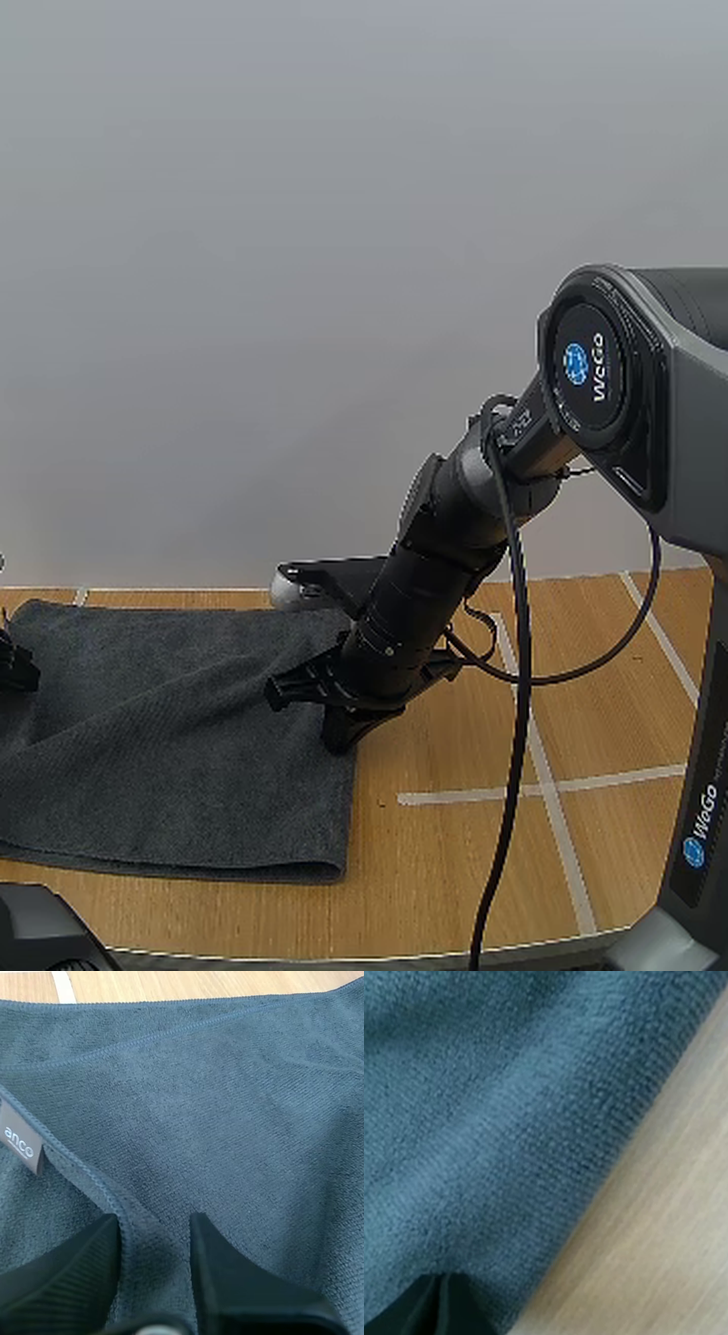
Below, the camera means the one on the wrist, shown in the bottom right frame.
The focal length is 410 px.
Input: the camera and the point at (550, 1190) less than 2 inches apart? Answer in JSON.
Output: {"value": false}
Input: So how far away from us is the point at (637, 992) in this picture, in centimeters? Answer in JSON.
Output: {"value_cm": 10.5}
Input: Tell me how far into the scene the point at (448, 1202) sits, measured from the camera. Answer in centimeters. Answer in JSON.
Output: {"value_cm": 10.9}
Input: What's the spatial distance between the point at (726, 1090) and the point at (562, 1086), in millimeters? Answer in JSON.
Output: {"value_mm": 46}
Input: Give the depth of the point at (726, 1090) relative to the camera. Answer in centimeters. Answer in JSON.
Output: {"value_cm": 11.8}
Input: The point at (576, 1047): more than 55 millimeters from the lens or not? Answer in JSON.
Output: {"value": true}
